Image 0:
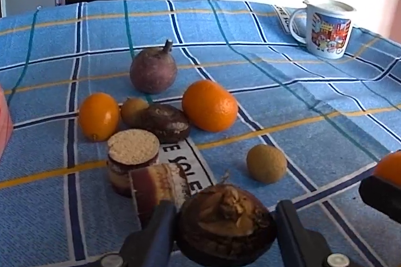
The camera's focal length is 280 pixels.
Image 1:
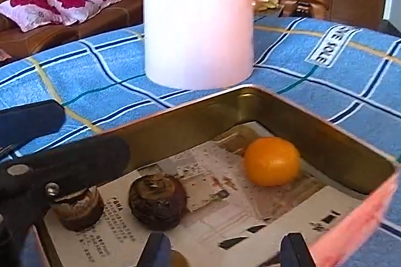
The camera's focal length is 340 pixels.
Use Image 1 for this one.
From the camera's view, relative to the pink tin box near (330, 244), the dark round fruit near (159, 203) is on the left.
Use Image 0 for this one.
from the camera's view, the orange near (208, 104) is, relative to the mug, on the left.
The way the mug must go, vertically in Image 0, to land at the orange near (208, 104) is down.
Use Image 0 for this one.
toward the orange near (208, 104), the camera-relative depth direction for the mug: closer
